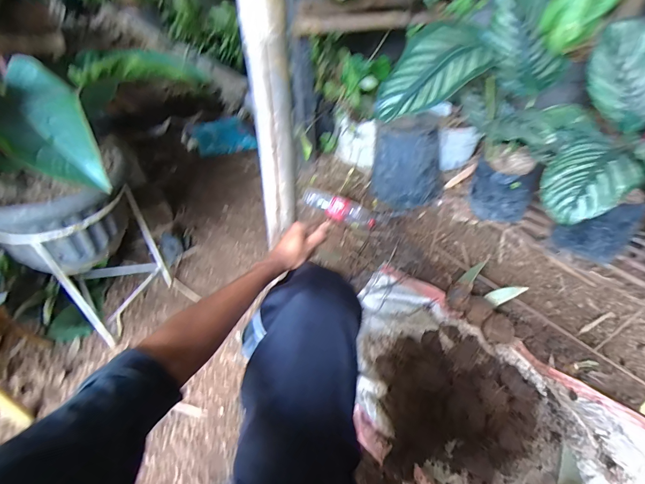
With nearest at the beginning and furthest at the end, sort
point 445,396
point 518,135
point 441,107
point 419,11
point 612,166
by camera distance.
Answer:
point 612,166
point 518,135
point 445,396
point 419,11
point 441,107

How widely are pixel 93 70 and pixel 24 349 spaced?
755 millimetres

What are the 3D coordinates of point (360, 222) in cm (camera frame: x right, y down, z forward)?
(15.8, -8.1, 136.7)

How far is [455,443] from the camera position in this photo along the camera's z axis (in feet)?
2.454

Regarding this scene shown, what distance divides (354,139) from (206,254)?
0.860 m

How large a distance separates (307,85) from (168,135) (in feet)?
2.945

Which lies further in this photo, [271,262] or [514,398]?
[514,398]

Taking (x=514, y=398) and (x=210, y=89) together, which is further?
(x=210, y=89)

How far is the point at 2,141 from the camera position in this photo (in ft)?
1.402

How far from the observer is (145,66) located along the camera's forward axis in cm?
65.3

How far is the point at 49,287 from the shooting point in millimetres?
904

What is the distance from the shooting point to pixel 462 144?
151.8cm

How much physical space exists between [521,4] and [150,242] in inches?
42.52

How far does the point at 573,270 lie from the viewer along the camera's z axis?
1150mm

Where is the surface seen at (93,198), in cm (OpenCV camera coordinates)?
(-45.7, -8.7, 66.4)

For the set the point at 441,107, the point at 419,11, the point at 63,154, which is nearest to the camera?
the point at 63,154

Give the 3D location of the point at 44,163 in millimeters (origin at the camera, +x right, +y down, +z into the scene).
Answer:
(-369, -105, 441)

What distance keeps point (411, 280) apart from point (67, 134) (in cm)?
96.2

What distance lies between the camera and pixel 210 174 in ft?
5.293

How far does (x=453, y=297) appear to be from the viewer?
40.14 inches

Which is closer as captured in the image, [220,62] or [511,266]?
[511,266]

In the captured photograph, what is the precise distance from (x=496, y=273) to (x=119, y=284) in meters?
1.275

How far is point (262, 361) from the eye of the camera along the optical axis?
0.463 metres
